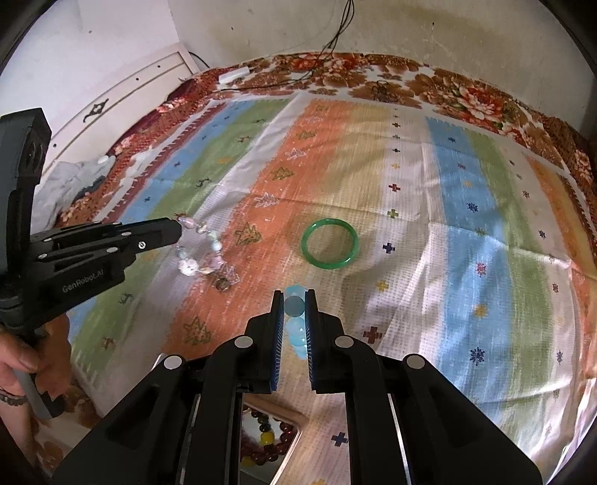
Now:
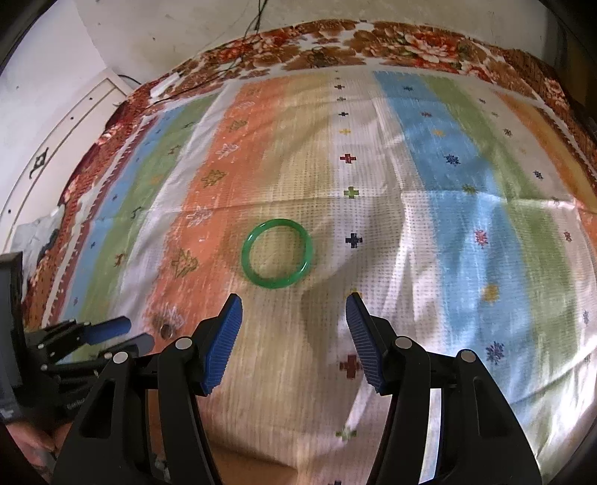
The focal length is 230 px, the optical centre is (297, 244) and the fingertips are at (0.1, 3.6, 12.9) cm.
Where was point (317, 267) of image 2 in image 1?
[358, 260]
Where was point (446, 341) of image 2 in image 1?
[441, 334]
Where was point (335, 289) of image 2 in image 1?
[370, 278]
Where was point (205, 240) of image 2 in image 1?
[270, 221]
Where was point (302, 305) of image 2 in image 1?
[343, 286]
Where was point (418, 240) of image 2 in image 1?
[434, 258]
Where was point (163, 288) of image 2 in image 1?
[224, 250]
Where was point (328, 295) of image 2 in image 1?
[364, 281]
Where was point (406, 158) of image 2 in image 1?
[437, 198]
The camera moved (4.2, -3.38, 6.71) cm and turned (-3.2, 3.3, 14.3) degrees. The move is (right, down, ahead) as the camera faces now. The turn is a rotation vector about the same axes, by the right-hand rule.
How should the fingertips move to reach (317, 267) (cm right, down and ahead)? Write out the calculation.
Match in image 1: (358, 260)
Lens distortion: small
With the camera's turn undone = (358, 260) rotated by (3.2, -3.3, -14.3) degrees = (345, 233)
Shift in y = 233 - 267 = -34 px
Pixels from centre = 233 - 244 = -11 px
Depth = (focal length * move down - pixels from centre * move ahead) / shift = (230 * (-3.38) - (-11) * 6.71) / (-34) = (-777.4 - (-73.81)) / (-34) = -703.59 / (-34) = 20.7 cm
Right of the camera = (x - centre x) * depth / focal length = (317 - 297) * 20.7 / 230 = 1.8 cm
Down from the camera = (y - centre y) * depth / focal length = (267 - 244) * 20.7 / 230 = 2.1 cm
From the fingertips = (right, down, depth) - fingertips = (1.8, 2.1, 20.7) - (0.1, 3.6, 12.9) = (1.7, -1.5, 7.8) cm
Between the fingers? no
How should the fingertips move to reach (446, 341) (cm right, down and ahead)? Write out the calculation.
Match in image 1: (441, 334)
Lens distortion: too large to triangulate
Estimated depth ~ 15.2 cm
Right of the camera ~ 12.6 cm
Down from the camera ~ 8.2 cm
From the fingertips = (right, down, depth) - fingertips = (12.6, 8.2, 15.2) - (0.1, 3.6, 12.9) = (12.5, 4.6, 2.3) cm
Between the fingers? no
